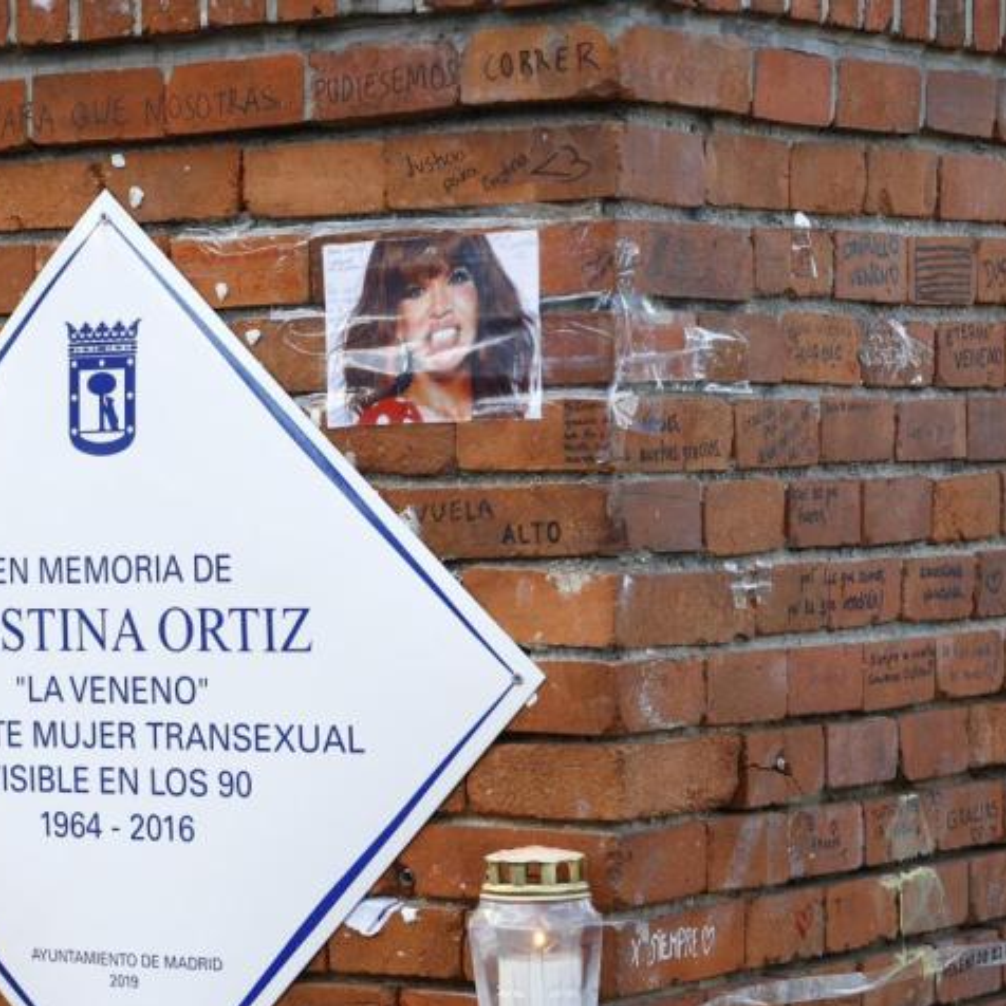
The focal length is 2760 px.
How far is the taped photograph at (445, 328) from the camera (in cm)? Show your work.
Opposite edges: (327, 326), (540, 326)
Real size ≈ 23.5 cm
Size in pixels = 540 - 327 = 213 px
Distance = focal length · real size / size in pixels = 2760 · 23.5 / 213 = 304.5 cm
